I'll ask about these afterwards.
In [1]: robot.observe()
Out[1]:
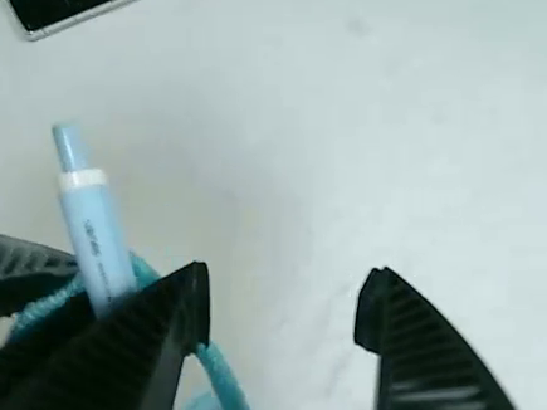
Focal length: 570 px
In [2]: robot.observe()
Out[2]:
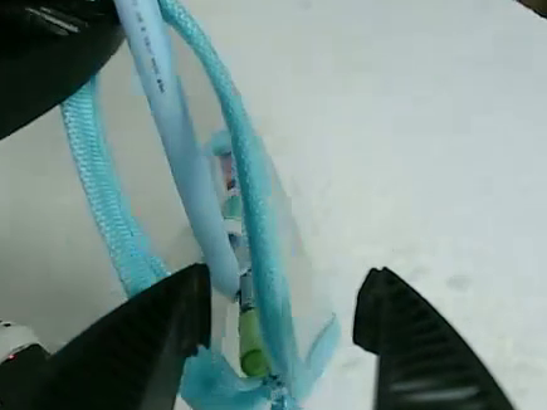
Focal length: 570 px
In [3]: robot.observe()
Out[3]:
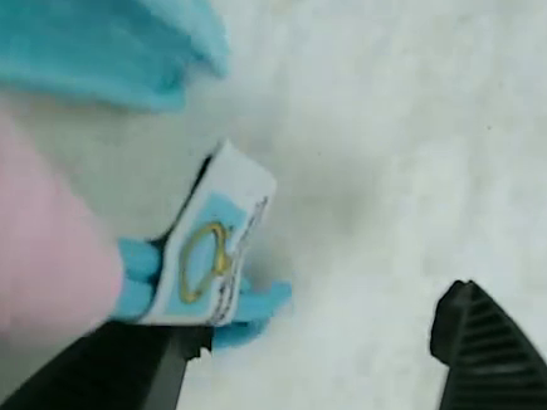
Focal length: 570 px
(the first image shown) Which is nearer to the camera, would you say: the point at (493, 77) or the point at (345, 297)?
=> the point at (345, 297)
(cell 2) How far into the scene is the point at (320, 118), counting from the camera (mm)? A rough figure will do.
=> roughly 514 millimetres
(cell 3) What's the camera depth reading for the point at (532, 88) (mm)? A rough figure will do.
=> roughly 213 millimetres
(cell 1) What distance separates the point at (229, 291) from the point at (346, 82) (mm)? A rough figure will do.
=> roughly 200 millimetres
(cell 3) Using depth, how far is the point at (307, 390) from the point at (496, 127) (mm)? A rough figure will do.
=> roughly 112 millimetres
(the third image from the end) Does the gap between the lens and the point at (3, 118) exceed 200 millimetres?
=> yep
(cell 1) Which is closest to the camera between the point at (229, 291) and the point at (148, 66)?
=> the point at (229, 291)
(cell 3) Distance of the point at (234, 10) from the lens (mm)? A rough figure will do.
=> roughly 194 millimetres
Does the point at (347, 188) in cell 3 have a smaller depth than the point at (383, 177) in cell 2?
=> yep
